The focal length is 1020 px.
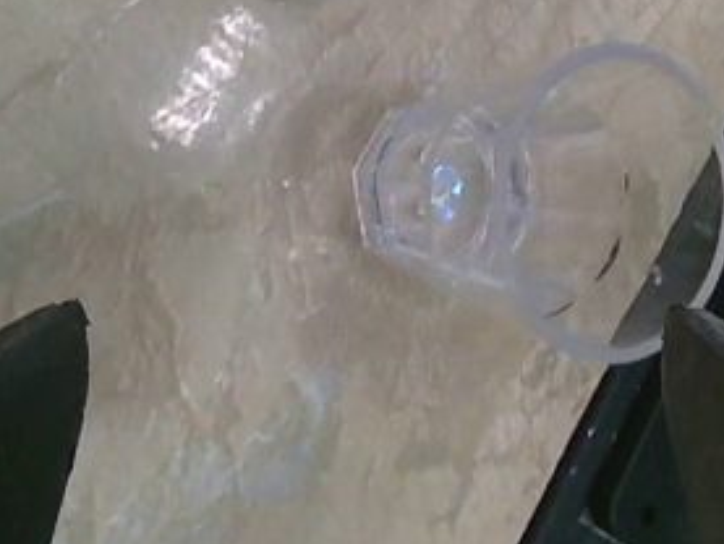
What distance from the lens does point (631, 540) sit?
297mm

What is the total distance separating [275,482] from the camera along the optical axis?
0.25 meters

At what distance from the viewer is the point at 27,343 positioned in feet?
0.43

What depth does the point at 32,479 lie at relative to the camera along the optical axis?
13.2 centimetres

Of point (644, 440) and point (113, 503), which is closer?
point (113, 503)

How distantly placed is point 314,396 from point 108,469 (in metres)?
0.05

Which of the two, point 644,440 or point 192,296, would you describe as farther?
point 644,440

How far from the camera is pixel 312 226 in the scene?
248mm

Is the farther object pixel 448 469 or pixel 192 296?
pixel 448 469

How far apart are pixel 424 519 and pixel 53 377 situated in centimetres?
15.5

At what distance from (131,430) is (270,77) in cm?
8.5

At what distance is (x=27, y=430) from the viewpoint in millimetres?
130

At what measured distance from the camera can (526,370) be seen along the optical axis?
0.28m

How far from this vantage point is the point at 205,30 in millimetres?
229

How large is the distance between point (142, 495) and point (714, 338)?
149 mm

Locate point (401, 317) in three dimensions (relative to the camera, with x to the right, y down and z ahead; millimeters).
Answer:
(10, 11, 263)

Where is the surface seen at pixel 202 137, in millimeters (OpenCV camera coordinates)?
(-36, -31, 233)

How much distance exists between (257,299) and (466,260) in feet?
0.18

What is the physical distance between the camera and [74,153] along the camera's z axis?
0.22m

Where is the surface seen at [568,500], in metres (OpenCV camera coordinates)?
(0.058, 0.064, 0.292)
